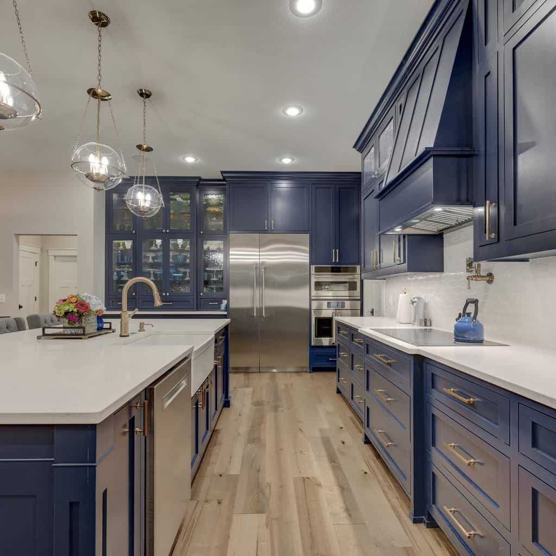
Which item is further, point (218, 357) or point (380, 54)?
point (218, 357)

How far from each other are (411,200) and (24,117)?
7.11ft

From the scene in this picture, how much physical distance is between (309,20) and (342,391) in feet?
10.5

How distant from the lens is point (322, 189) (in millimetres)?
4922

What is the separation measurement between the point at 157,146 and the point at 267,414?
314 cm

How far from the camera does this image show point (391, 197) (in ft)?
8.86

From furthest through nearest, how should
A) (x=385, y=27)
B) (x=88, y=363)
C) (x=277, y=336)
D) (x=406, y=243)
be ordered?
(x=277, y=336)
(x=406, y=243)
(x=385, y=27)
(x=88, y=363)

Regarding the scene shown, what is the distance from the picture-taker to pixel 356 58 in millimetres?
2402

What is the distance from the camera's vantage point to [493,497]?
4.06 ft

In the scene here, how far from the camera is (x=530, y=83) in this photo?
136 cm

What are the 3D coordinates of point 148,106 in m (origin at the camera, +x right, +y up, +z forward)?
(-1.14, 1.51, 3.02)

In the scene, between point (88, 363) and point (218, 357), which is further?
point (218, 357)

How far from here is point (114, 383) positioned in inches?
42.9

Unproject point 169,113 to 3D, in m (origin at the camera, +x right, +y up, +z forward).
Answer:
(-1.00, 1.51, 3.15)

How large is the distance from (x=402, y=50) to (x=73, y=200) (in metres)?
4.74

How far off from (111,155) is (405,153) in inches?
80.7

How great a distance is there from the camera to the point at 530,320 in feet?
5.89

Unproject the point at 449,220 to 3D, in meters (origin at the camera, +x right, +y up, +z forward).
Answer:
(1.14, 0.38, 2.28)

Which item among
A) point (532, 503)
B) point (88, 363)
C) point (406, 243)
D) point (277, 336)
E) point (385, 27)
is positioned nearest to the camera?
point (532, 503)

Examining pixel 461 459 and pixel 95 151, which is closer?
pixel 461 459

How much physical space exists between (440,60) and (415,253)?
1.34m

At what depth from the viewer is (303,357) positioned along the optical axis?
4812 mm

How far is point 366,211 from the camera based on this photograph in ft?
12.2
